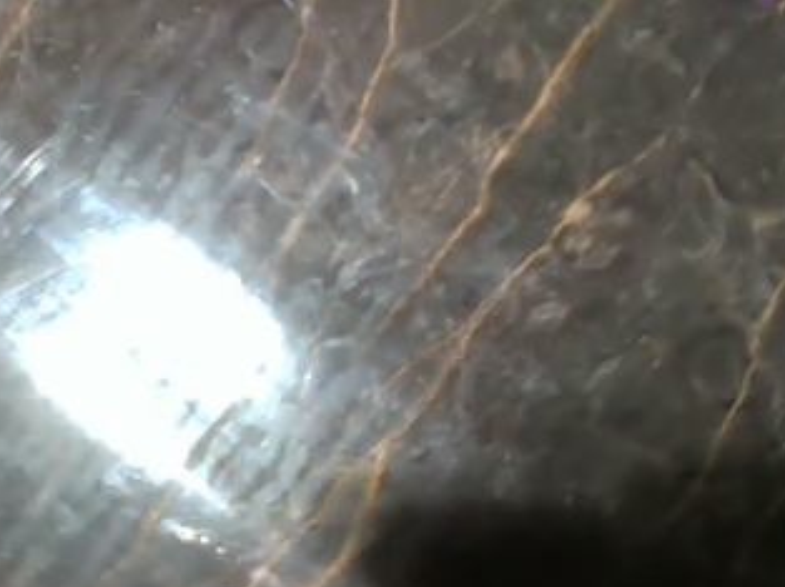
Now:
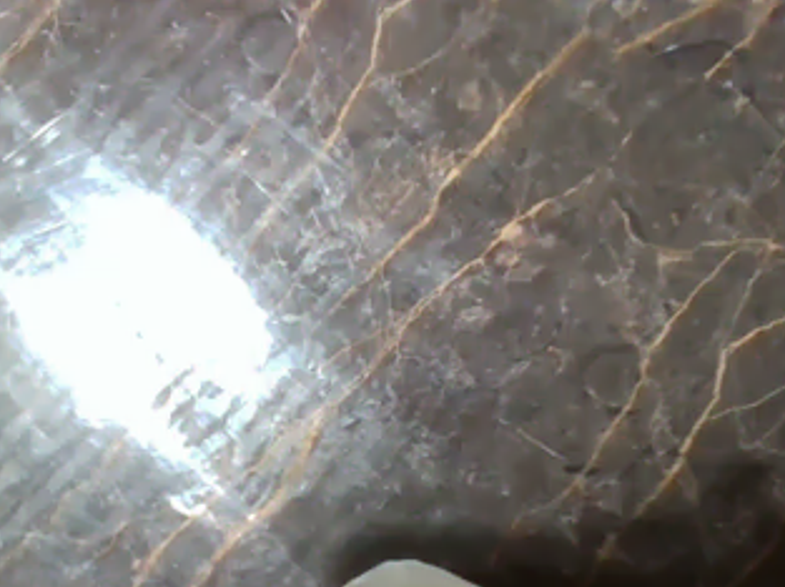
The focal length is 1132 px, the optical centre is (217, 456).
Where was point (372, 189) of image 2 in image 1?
[409, 183]
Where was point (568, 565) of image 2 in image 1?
[698, 585]
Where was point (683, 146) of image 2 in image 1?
[766, 87]
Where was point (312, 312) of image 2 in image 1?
[357, 332]
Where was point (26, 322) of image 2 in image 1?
[33, 384]
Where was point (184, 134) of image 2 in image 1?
[186, 148]
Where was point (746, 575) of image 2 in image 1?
out of view
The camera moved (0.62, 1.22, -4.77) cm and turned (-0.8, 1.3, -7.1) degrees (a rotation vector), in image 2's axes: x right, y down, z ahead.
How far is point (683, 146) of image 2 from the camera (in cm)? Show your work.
Match in image 1: (766, 87)
Lens distortion: small
With the camera's turn undone = (766, 87) rotated by (0.8, -1.3, 7.1) degrees = (779, 142)
Parallax in x = 779 − 683 = 96 px
Pixels from centre = 779 − 217 = 562 px
Depth = (focal length × move right − pixels from centre × move ahead) / parallax = (1132 × 0.62 − 562 × (-4.77)) / 96 = (701.84 − (-2680.74)) / 96 = 3382.58 / 96 = 35.2 cm
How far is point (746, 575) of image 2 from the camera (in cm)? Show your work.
Match in image 1: out of view, so can't triangulate
Depth ≈ 35.9 cm
